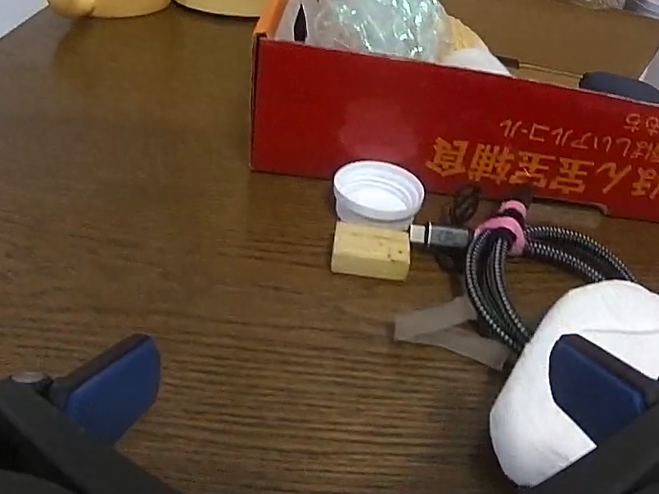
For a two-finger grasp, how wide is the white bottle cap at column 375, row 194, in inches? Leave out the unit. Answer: 1.6
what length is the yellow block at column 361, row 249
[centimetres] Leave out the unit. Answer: 3.1
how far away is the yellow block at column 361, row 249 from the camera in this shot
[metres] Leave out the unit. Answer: 0.244
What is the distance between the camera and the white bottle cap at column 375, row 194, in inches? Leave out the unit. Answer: 10.7
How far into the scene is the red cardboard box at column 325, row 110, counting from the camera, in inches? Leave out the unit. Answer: 11.0
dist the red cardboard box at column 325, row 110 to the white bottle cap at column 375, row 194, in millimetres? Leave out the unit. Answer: 45
